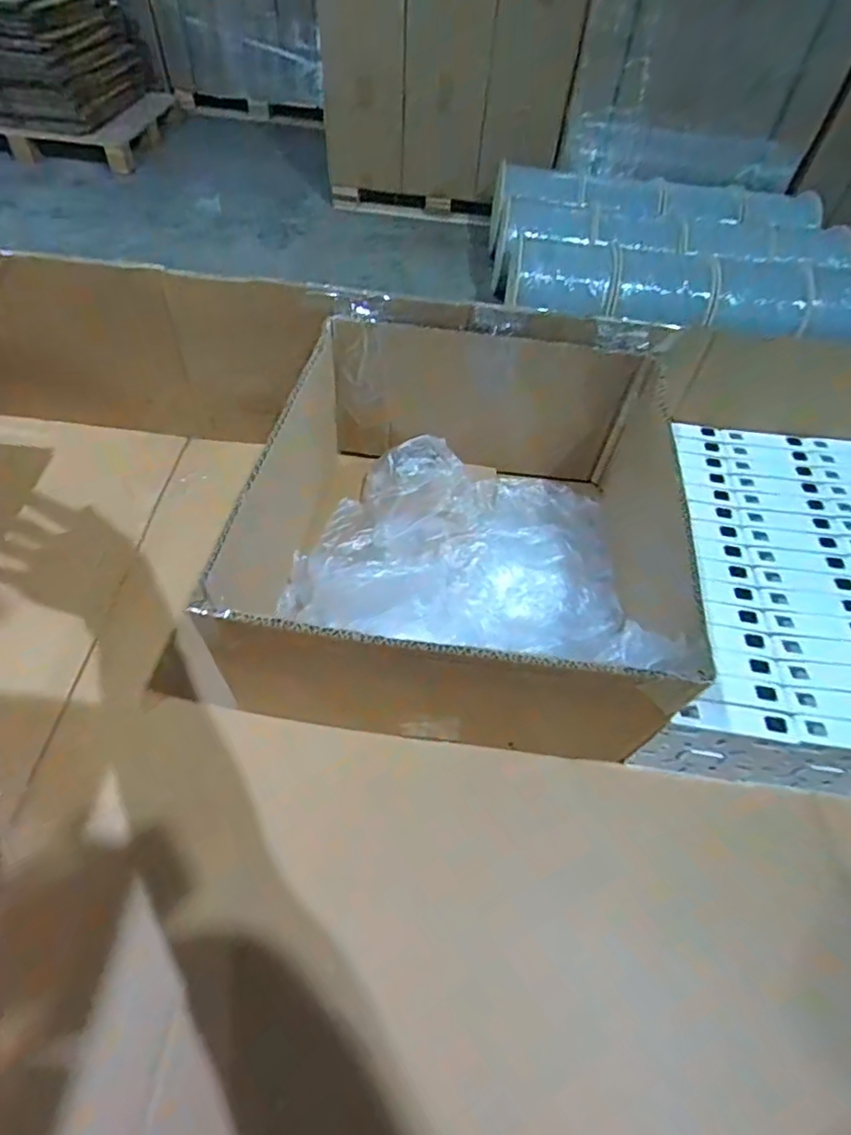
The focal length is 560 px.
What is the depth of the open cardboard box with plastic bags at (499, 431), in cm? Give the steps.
Edge pixels: (190, 611), (702, 611)
True span ≈ 42.1 cm
Span in pixels = 702 − 190 = 512 px
Depth = focal length × true span ÷ span in pixels = 560 × 42.1 ÷ 512 = 46.0 cm
